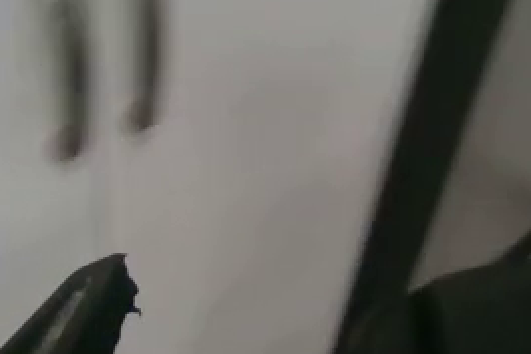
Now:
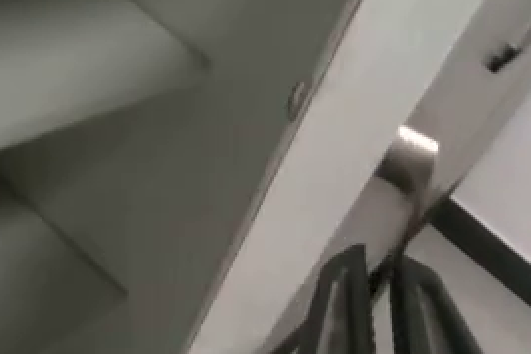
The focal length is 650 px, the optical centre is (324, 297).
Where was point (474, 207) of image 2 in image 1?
out of view
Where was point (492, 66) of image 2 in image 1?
out of view
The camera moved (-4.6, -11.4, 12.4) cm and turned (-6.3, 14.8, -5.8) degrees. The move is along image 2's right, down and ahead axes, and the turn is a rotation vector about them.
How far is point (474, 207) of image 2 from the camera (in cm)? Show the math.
Same point in image 1: out of view, so can't triangulate
Depth by eye: about 115.6 cm
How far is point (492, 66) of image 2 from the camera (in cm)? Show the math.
Same point in image 1: out of view, so can't triangulate
Depth by eye: about 65.6 cm
